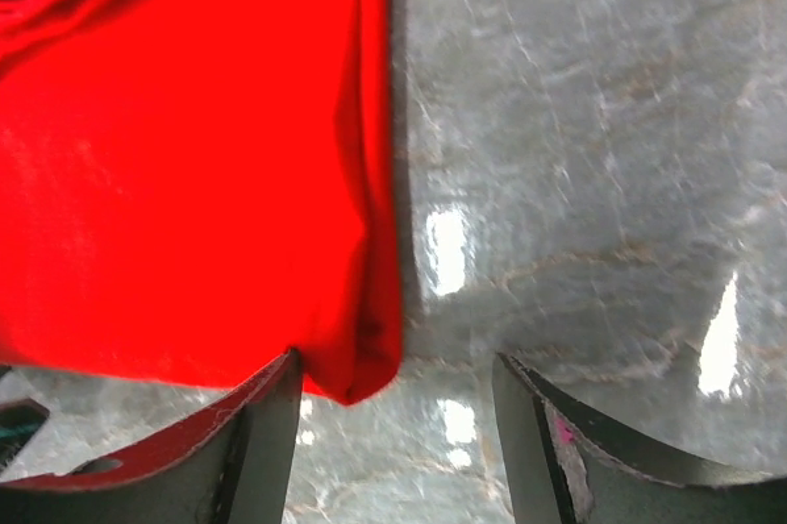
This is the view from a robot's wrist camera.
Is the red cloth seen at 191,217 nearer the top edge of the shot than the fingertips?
Yes.
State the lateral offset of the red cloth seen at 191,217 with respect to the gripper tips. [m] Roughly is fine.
That's 0.07 m to the left.
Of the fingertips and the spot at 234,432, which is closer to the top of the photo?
The fingertips are closer to the top edge than the spot at 234,432.
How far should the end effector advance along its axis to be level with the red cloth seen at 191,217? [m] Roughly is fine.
About 0.06 m.
